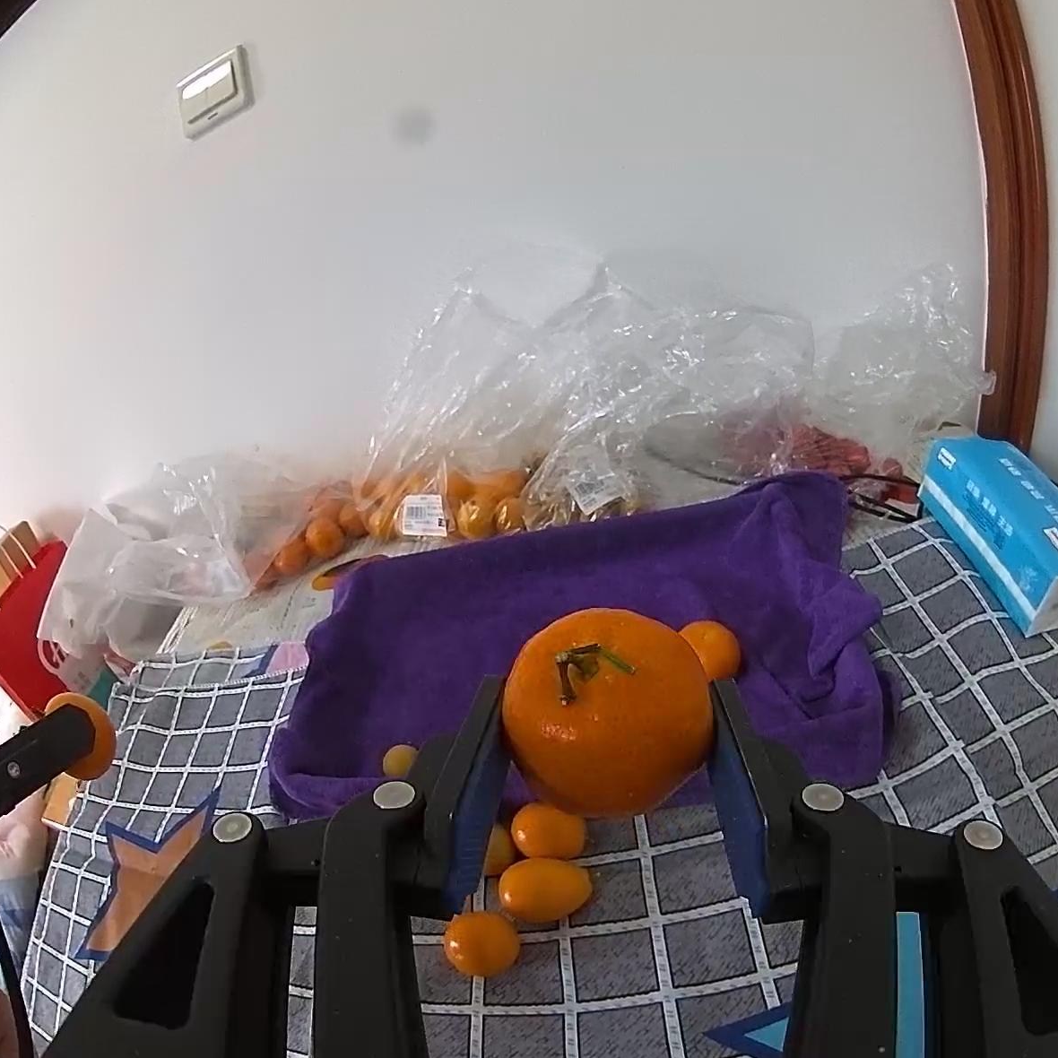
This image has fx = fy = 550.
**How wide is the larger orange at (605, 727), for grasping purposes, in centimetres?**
3.8

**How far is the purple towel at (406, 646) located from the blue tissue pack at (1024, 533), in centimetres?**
42.2

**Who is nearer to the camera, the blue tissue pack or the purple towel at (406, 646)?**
blue tissue pack

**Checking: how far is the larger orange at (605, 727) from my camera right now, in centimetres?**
8.8

